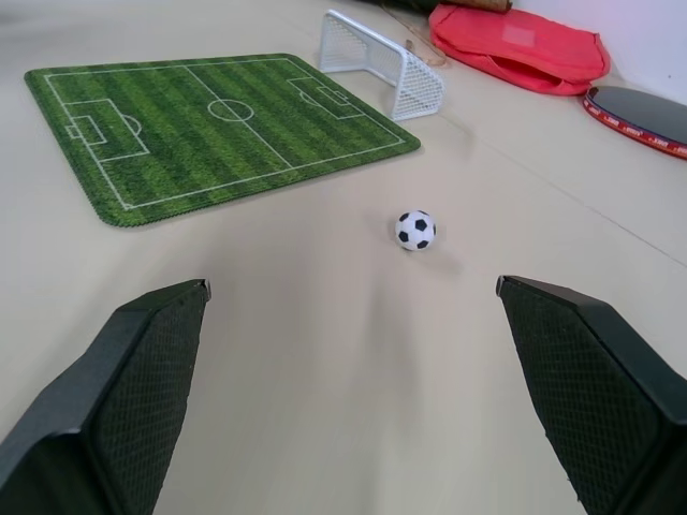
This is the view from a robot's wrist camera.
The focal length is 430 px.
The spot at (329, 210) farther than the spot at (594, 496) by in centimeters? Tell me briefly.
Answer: The spot at (329, 210) is 18.8 centimetres farther back.
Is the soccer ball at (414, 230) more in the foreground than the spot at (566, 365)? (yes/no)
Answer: no
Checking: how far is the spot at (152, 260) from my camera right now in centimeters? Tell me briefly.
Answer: Its depth is about 20.5 centimetres.
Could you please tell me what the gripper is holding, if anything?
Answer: Nothing; it is empty.
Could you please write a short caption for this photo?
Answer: A robot gripper's view of a tabletop with miniature soccer toys and a red pouch in the background.
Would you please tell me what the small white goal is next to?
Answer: The small white goal is next to the green mat printed like a soccer field.
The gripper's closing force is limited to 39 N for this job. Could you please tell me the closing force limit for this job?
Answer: The closing force limit is 39 N.
